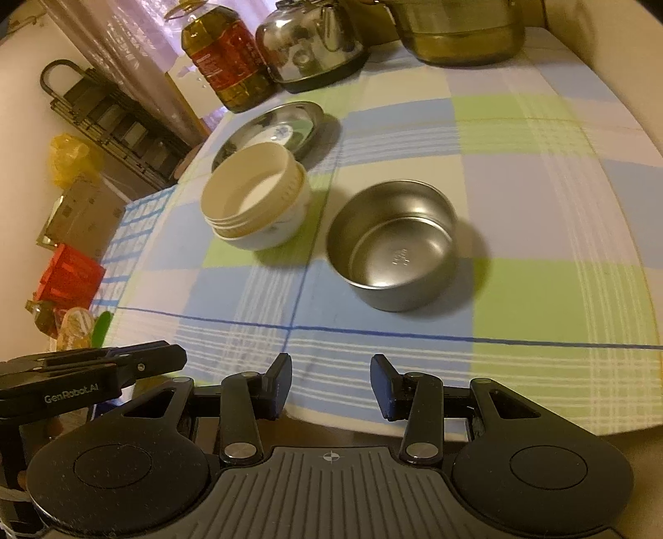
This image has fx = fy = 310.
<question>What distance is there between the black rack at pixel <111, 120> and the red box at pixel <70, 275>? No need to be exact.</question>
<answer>About 138 centimetres.</answer>
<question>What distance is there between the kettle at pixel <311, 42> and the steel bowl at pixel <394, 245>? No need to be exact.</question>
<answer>About 50 centimetres.</answer>
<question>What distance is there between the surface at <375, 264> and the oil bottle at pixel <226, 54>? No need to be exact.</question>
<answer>About 62 centimetres.</answer>
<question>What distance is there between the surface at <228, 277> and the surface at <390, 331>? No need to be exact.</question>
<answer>About 22 centimetres.</answer>
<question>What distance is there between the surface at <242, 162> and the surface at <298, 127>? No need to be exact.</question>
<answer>About 19 centimetres.</answer>
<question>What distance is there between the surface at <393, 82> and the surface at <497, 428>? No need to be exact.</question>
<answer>About 57 centimetres.</answer>
